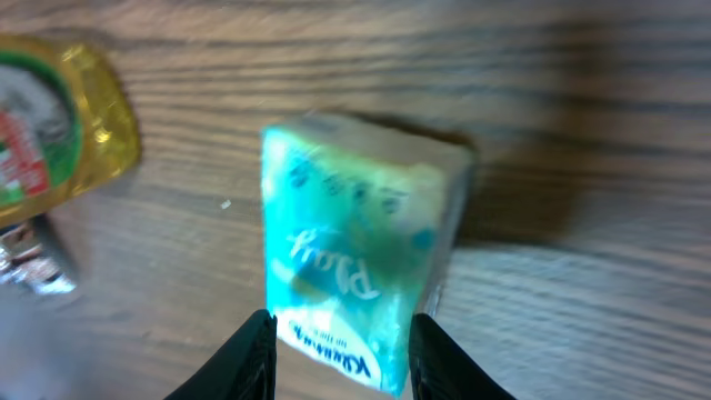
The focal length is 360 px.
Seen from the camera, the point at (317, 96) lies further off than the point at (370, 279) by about 26 mm.
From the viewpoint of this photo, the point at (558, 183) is 91 mm away.
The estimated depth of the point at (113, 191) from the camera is 178 mm.
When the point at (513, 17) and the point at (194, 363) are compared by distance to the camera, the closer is the point at (513, 17).
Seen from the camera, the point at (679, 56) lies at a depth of 72 mm.
